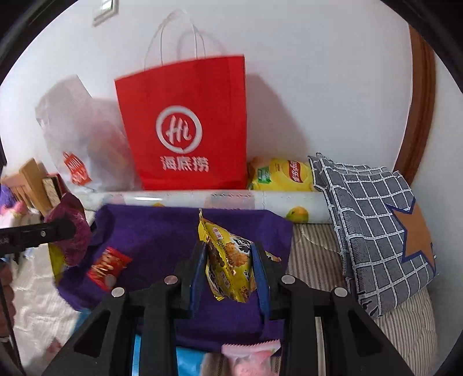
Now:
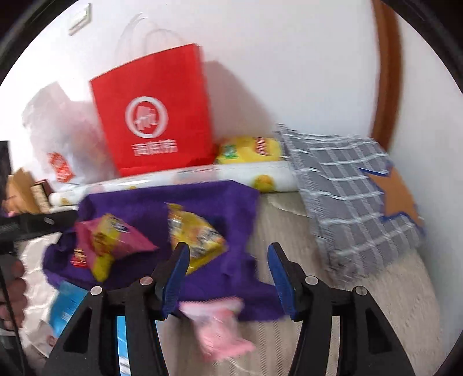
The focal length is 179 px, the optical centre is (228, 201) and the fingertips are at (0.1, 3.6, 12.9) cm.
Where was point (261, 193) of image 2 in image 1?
[295, 224]
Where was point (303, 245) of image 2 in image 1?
[333, 282]
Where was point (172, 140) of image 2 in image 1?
[205, 158]
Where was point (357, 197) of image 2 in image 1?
[382, 236]
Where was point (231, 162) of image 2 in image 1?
[265, 188]
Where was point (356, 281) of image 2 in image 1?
[372, 318]
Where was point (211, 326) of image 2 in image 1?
[249, 362]
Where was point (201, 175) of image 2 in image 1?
[234, 200]
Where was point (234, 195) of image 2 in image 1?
[268, 225]
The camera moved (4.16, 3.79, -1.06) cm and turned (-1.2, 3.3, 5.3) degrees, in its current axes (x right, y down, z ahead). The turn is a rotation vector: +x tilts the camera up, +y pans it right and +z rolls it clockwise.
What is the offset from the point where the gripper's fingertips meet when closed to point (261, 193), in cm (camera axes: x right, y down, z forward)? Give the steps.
Same point in image 1: (295, 224)
Lens distortion: too large to triangulate
Depth by eye ≈ 32.4 cm
Right of the camera = (x - centre x) * depth / focal length = (261 - 228) * 32.4 / 179 = 6.0 cm
Down from the camera = (y - centre y) * depth / focal length = (193 - 201) * 32.4 / 179 = -1.4 cm
Offset = (right, down, depth) - fingertips = (6.0, -1.4, 32.4) - (0.1, 3.6, 12.9) = (5.9, -5.0, 19.5) cm
Between the fingers? no
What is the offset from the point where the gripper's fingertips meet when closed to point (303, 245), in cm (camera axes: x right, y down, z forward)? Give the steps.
Same point in image 1: (333, 282)
Lens distortion: too large to triangulate
Depth by eye ≈ 23.3 cm
Right of the camera ≈ 10.7 cm
Down from the camera ≈ 6.4 cm
Offset = (right, down, depth) - fingertips = (10.7, 6.4, 23.3) - (0.1, 3.6, 12.9) = (10.6, 2.8, 10.4) cm
Between the fingers? no
